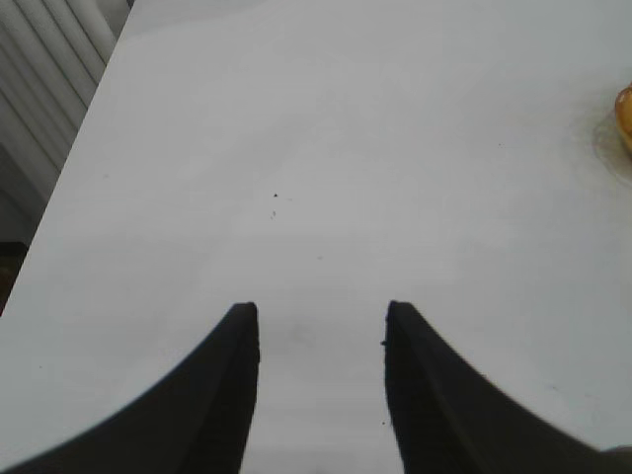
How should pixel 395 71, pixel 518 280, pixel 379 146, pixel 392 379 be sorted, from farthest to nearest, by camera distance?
pixel 395 71 > pixel 379 146 > pixel 518 280 > pixel 392 379

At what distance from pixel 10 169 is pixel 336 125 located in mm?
576

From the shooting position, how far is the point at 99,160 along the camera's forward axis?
49.8 centimetres

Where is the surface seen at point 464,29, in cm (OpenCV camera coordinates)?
(16.1, -22.1, 58.1)

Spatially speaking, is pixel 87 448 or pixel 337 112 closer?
pixel 87 448

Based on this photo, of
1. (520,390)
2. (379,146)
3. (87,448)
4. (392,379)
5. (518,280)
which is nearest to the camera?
(87,448)

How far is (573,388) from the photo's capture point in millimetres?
338

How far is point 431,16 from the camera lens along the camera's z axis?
23.62 inches

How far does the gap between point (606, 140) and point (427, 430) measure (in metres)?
0.456

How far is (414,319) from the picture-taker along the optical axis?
4.37 inches

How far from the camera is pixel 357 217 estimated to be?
16.97 inches

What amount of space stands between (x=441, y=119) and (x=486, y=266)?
0.547ft

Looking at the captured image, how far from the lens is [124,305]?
15.80 inches

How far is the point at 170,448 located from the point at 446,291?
339 mm

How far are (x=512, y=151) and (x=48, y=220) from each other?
420 millimetres

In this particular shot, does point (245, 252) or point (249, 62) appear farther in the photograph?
point (249, 62)

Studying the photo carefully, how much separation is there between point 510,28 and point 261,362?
45.8 cm

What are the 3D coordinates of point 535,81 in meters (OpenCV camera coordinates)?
(0.215, -0.143, 0.516)

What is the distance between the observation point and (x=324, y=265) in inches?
15.99

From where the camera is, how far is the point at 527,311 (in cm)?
37.0

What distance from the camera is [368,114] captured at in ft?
1.666

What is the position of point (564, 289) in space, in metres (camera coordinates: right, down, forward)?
(0.178, 0.048, 0.377)
